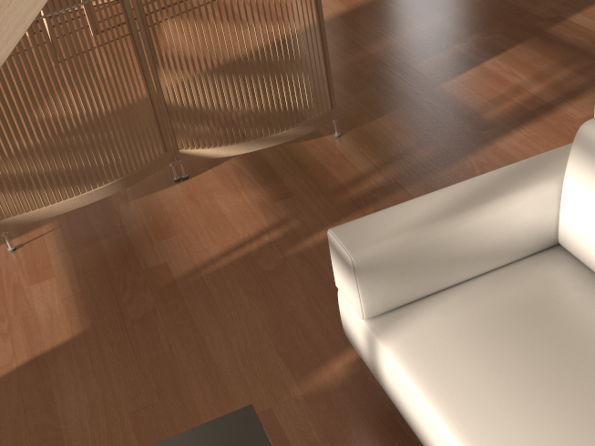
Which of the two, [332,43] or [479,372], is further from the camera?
[332,43]

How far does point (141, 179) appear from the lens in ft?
11.5

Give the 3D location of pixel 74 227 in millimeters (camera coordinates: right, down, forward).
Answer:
(-930, 20, 3467)

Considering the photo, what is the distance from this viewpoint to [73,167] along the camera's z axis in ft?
10.9

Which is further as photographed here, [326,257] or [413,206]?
[326,257]

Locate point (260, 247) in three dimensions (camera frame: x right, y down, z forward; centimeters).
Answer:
(-14, 9, 313)

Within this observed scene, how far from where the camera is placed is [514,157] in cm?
339

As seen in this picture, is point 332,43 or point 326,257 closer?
point 326,257

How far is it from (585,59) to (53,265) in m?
2.74

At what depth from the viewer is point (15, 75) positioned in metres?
3.06

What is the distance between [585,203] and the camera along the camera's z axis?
206cm

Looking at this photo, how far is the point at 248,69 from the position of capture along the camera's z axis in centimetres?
459

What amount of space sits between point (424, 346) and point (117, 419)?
1.04m

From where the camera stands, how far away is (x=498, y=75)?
407 cm

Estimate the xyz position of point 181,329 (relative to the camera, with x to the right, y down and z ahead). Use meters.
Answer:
(-0.40, 0.37, 2.80)

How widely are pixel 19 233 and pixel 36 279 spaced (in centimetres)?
39

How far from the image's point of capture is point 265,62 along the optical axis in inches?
183

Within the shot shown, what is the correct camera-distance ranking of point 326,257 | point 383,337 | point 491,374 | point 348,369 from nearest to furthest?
point 491,374 < point 383,337 < point 348,369 < point 326,257

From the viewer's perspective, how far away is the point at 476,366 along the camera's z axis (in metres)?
1.88

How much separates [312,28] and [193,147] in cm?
172

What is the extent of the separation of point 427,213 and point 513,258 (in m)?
0.29

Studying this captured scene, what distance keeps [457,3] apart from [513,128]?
1.66 metres

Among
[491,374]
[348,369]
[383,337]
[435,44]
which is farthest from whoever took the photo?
[435,44]
